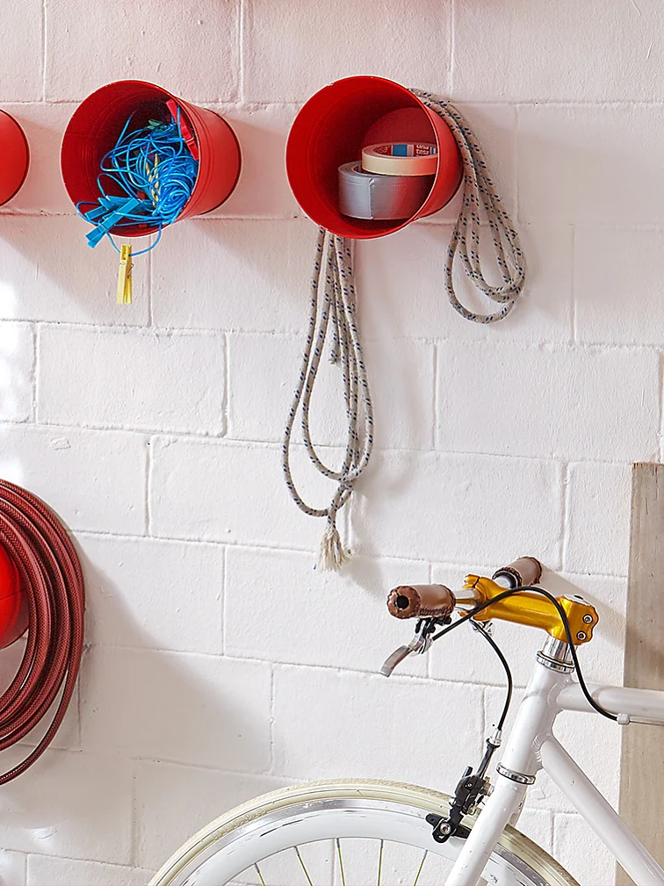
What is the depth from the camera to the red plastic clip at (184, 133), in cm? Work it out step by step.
Edge pixels: (169, 99), (198, 159)
Actual span parallel to the image plane: about 8.3 cm
Span in the image = sqrt((198 - 169)^2 + (159 - 99)^2) = 67 px
Focal length: about 2190 px
Depth = focal length * actual span / span in the image = 2190 * 8.3 / 67 = 271.3 cm
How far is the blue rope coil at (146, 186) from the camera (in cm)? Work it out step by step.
Edge pixels: (177, 105), (91, 248)
Actual span parallel to the image plane: about 21.2 cm
Span in the image = sqrt((177 - 91)^2 + (248 - 105)^2) = 167 px
Depth = focal length * actual span / span in the image = 2190 * 21.2 / 167 = 278.0 cm
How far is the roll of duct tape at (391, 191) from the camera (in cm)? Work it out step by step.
Edge pixels: (338, 179), (428, 196)
Actual span parallel to the image plane: about 11.3 cm
Span in the image = sqrt((428 - 338)^2 + (196 - 179)^2) = 92 px
Depth = focal length * actual span / span in the image = 2190 * 11.3 / 92 = 269.0 cm
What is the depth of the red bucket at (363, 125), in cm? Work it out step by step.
Edge pixels: (285, 157), (461, 158)
Actual span parallel to the image plane: about 22.0 cm
Span in the image = sqrt((461 - 285)^2 + (158 - 157)^2) = 176 px
Depth = focal length * actual span / span in the image = 2190 * 22.0 / 176 = 273.8 cm
